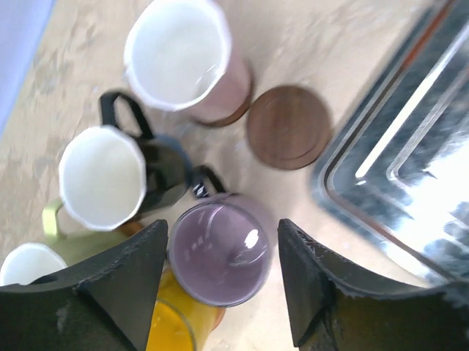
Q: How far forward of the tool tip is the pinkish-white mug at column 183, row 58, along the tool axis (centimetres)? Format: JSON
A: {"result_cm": 19}
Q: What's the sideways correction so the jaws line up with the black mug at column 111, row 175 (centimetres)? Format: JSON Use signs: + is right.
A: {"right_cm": -11}
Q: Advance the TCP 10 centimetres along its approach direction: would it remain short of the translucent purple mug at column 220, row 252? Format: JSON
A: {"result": false}
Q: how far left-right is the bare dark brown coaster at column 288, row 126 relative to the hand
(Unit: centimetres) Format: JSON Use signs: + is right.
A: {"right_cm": 6}
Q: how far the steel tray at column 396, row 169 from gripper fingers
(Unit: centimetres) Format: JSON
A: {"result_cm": 22}
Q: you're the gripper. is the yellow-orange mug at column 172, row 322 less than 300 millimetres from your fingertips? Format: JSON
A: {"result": true}
